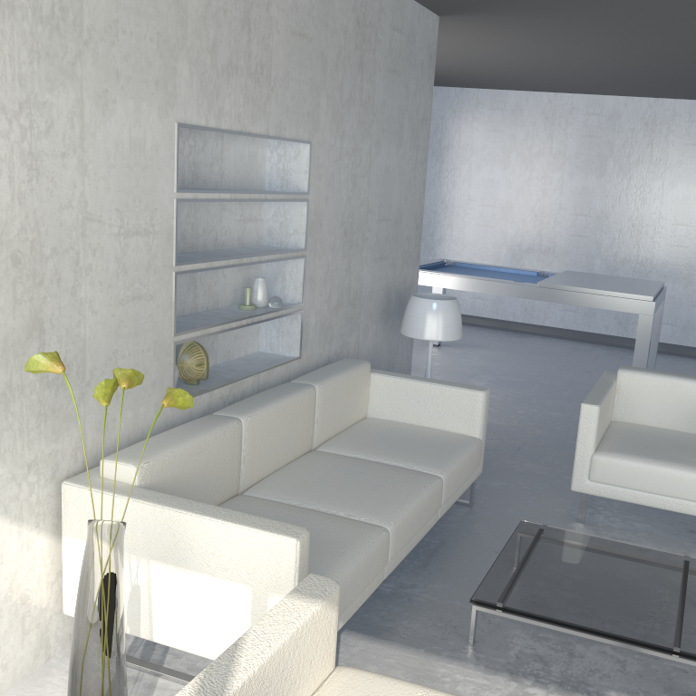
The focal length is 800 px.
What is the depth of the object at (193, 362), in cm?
315.6
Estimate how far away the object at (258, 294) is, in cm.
355.0
